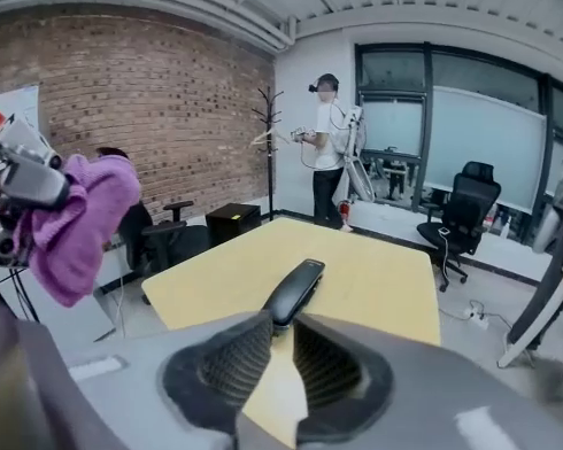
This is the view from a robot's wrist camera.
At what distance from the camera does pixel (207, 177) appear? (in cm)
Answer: 172.5 centimeters.
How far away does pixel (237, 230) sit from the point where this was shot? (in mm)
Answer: 1388 millimeters.
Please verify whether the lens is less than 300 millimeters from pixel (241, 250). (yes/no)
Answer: No.
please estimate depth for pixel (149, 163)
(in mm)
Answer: 1211 millimeters.
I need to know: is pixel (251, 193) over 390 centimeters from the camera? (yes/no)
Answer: No.
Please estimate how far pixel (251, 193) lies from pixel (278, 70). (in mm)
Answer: 1811 millimeters.
